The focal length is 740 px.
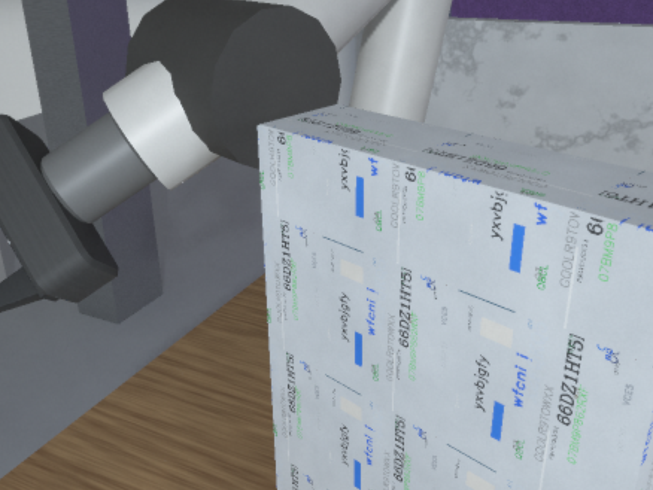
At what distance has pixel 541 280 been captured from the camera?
264 mm

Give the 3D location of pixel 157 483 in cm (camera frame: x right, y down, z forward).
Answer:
(-12.8, 18.0, 54.4)

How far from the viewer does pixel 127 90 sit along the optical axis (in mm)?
431

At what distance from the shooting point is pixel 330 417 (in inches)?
15.08

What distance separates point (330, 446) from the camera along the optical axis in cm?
39.1

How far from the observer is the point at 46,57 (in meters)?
2.269

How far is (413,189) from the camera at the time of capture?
29.5cm

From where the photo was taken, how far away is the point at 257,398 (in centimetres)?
64.1

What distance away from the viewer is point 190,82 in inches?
16.17

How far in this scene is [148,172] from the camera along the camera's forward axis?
44.6 centimetres
